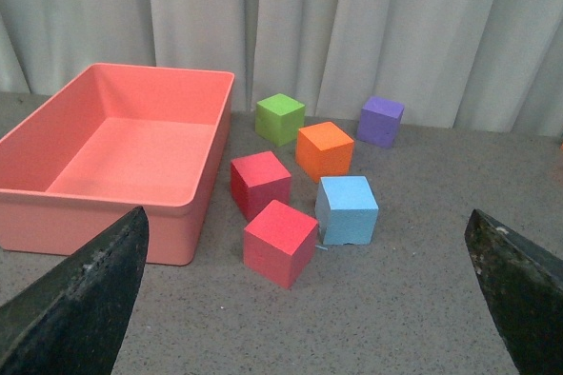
The distance from the gripper fingertips to the blue block at x=347, y=208 is what? Round it. Reply in plain English.
=> 34 cm in a straight line.
